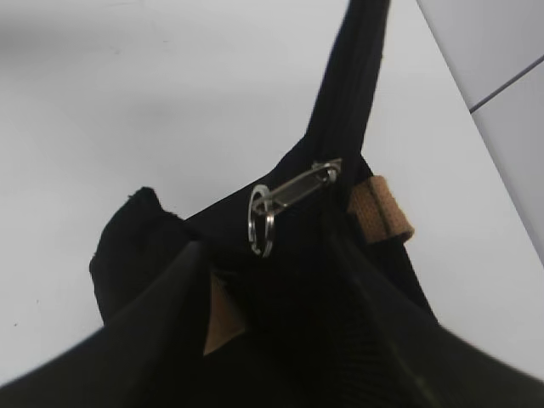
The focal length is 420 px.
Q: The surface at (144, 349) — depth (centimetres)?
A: 6.9 cm
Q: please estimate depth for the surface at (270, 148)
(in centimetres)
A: 38.6 cm
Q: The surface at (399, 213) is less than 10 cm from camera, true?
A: no
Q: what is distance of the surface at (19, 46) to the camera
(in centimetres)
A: 36.3 cm
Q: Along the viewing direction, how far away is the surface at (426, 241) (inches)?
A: 15.3 in
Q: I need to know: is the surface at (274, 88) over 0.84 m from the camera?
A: no
